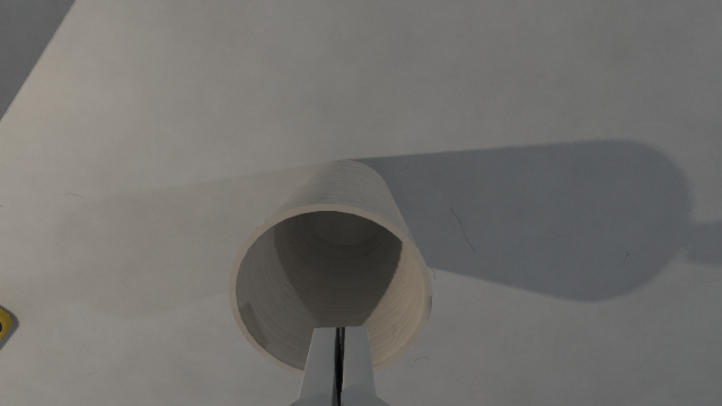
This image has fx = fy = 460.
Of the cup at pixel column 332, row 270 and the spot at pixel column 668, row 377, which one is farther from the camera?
The farther one is the spot at pixel column 668, row 377.
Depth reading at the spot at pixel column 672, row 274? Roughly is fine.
Its depth is about 312 millimetres.
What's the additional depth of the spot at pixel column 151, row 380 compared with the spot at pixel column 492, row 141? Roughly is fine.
Close to 71 millimetres.
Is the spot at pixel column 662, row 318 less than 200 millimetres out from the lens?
no
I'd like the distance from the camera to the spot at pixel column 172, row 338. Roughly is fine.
It's about 340 millimetres away.
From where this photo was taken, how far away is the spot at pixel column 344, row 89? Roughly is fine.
The depth is 274 millimetres.
